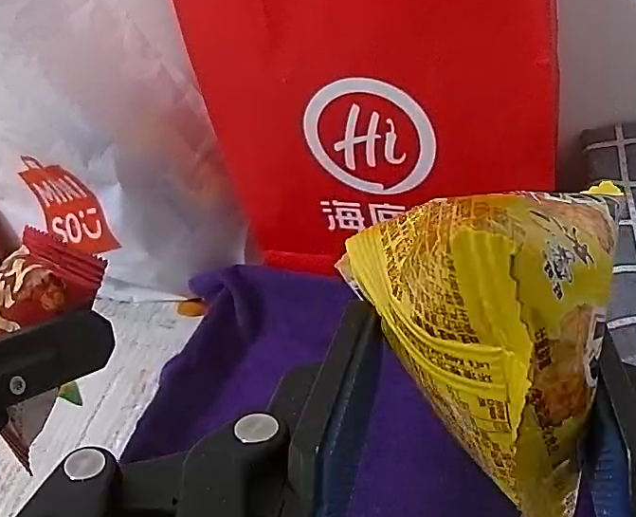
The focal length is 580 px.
front-most of point (540, 12), point (545, 215) = point (545, 215)
point (635, 329) / point (63, 3) distance = 0.426 m
point (63, 3) or point (199, 232) in front = point (63, 3)
greater camera distance (point (126, 500), point (635, 329)) = point (635, 329)
